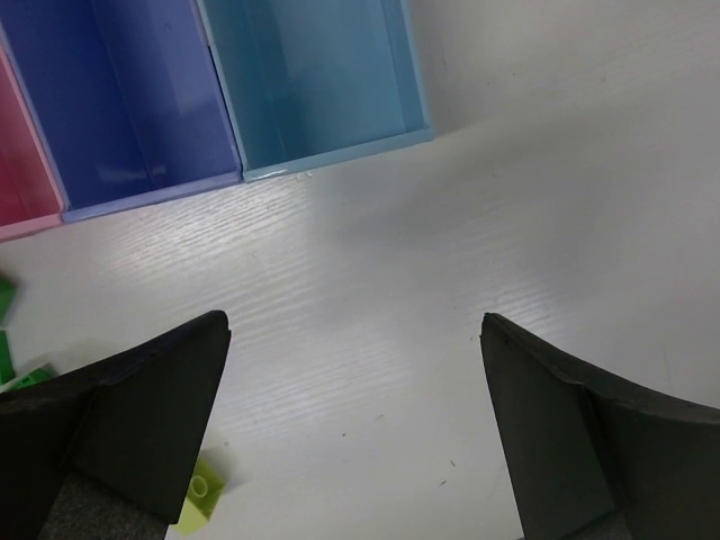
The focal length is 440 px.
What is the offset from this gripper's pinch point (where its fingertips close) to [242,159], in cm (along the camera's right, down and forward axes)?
(-4.3, -6.0, 1.9)

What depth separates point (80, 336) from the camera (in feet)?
0.862

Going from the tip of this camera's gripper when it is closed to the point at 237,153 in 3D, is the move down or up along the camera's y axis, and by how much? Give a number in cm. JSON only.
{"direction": "up", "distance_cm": 6.2}

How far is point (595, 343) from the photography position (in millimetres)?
260

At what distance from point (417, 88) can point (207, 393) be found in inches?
5.03

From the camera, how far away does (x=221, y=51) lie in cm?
16.3

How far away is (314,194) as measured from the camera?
242 millimetres

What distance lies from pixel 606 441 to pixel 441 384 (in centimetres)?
20.2

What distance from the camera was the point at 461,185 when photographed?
0.240 meters

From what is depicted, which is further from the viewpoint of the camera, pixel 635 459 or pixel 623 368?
pixel 623 368

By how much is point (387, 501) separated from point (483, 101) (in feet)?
0.823

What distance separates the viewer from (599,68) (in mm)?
225

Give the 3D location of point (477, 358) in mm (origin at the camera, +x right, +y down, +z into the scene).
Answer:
(64, 55, 263)

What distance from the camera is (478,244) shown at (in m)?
0.247

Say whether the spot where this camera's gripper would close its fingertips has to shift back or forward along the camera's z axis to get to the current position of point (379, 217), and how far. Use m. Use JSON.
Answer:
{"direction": "forward", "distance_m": 0.095}

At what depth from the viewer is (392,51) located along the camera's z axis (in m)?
0.222

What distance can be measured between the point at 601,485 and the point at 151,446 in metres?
0.091

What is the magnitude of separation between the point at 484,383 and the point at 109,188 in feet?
0.742

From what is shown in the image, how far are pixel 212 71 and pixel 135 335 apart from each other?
0.172 meters

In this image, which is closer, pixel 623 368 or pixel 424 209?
pixel 424 209

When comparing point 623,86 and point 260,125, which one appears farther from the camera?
point 623,86

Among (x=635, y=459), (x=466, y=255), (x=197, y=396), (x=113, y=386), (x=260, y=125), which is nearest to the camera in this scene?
(x=635, y=459)

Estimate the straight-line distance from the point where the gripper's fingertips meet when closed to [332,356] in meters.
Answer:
0.121

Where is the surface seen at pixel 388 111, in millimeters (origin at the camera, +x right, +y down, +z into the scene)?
(10, -81, 229)

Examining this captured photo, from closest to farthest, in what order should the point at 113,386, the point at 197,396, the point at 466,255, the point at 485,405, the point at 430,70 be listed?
the point at 113,386, the point at 197,396, the point at 430,70, the point at 466,255, the point at 485,405

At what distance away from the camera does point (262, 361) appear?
0.265 meters

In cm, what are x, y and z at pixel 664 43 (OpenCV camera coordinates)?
(15.0, -11.4, 22.2)
